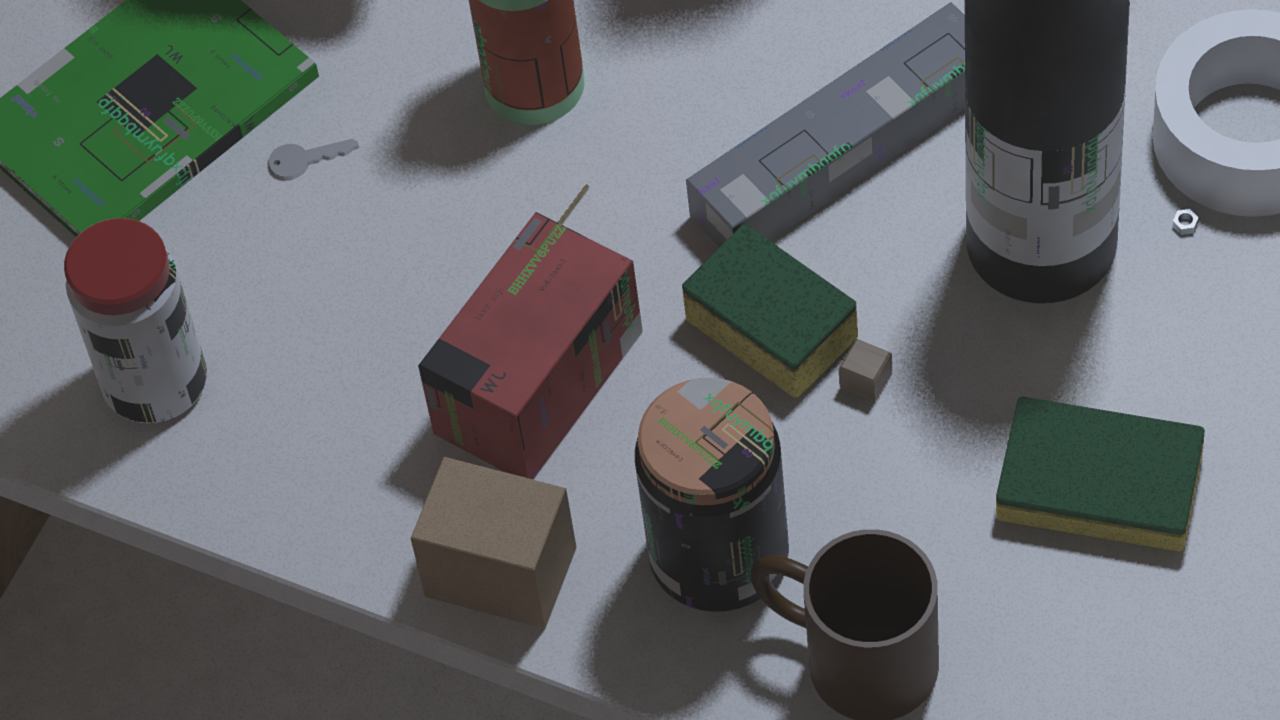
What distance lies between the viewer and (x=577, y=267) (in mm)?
2283

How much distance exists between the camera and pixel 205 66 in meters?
2.454

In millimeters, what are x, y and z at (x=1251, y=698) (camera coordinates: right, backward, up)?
(331, -2197, -184)

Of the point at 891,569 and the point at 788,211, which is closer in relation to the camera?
the point at 891,569

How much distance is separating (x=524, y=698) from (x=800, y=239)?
770 mm

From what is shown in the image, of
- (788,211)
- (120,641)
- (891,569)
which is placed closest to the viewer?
(891,569)

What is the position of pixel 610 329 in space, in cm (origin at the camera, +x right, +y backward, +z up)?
(-1.7, -230.1, 1.7)

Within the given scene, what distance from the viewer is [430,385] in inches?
89.33

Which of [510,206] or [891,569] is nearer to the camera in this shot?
[891,569]

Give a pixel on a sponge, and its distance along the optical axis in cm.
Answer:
(770, 310), 230.5 cm

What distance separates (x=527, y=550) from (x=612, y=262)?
0.185 metres

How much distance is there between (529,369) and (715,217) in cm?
16.9

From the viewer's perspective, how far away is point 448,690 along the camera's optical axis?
305.6 centimetres

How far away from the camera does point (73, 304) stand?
2251mm

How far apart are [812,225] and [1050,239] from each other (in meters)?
0.162

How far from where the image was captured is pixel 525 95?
2.405 metres

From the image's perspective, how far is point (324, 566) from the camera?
228.1 cm

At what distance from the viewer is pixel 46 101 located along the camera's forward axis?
8.034ft

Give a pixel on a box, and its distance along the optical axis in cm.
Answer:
[531,347], 225.7 cm
